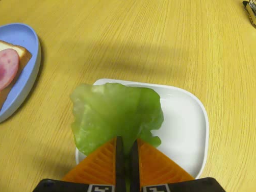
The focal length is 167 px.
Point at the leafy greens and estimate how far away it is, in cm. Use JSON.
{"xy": [111, 115], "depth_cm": 15.5}
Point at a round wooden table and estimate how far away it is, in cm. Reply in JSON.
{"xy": [155, 38], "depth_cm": 26.1}
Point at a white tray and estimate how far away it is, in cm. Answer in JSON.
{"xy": [188, 126], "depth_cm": 18.6}
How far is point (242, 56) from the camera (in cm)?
24.8
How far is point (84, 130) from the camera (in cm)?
15.0
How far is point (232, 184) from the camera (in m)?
0.140
